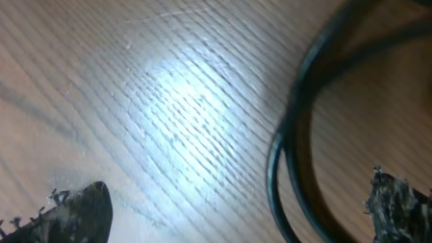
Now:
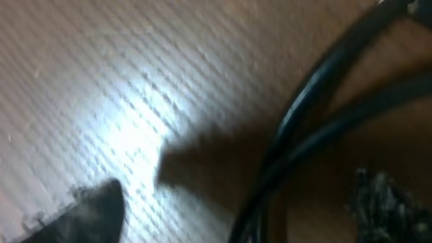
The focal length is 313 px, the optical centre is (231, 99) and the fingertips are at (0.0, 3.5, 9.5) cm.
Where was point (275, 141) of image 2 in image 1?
[299, 82]
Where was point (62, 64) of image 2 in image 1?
[145, 39]
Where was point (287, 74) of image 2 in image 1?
[306, 35]
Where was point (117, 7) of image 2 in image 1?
out of view
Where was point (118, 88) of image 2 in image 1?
[186, 53]
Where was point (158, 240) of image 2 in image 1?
[220, 162]
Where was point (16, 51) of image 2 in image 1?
[113, 31]
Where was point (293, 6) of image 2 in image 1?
out of view
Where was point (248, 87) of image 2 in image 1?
[279, 47]
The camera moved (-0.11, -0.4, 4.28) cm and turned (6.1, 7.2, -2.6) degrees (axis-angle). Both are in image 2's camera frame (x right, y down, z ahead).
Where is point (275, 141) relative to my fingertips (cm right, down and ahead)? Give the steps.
In image 1: (299, 82)
Lens distortion: small
Corrected for the turn = (299, 82) rotated by (-6.1, -7.2, 2.6) degrees = (259, 118)
Parallax in y = 118 - 141 = -23 px
Pixels from centre = 118 - 99 = 19 px
Depth = (focal length * move down - pixels from centre * move ahead) / parallax = (313 * (-0.4) - 19 * 4.28) / (-23) = (-125.2 - 81.32) / (-23) = -206.52 / (-23) = 9.0 cm
Right of the camera = (x - centre x) * depth / focal length = (275 - 231) * 9.0 / 313 = 1.3 cm
Down from the camera = (y - centre y) * depth / focal length = (141 - 99) * 9.0 / 313 = 1.2 cm
Offset = (right, down, depth) - fingertips = (1.3, 1.2, 9.0) - (0.0, 3.5, 9.5) = (1.3, -2.3, -0.5) cm
Between the fingers? no
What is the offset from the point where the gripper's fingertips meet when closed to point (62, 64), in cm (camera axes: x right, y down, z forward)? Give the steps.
In image 1: (145, 39)
Lens distortion: small
Corrected for the turn = (145, 39) rotated by (-6.1, -7.2, 2.6) degrees = (105, 66)
Parallax in x = 105 - 62 = 43 px
Pixels from centre = 105 - 231 = -126 px
Depth = (focal length * move right - pixels from centre * move ahead) / parallax = (313 * (-0.11) - (-126) * 4.28) / 43 = (-34.43 - (-539.28)) / 43 = 504.85 / 43 = 11.7 cm
Right of the camera = (x - centre x) * depth / focal length = (62 - 231) * 11.7 / 313 = -6.3 cm
Down from the camera = (y - centre y) * depth / focal length = (64 - 99) * 11.7 / 313 = -1.3 cm
Offset = (right, down, depth) - fingertips = (-6.3, -1.3, 11.7) - (0.0, 3.5, 9.5) = (-6.3, -4.8, 2.2) cm
Between the fingers? no
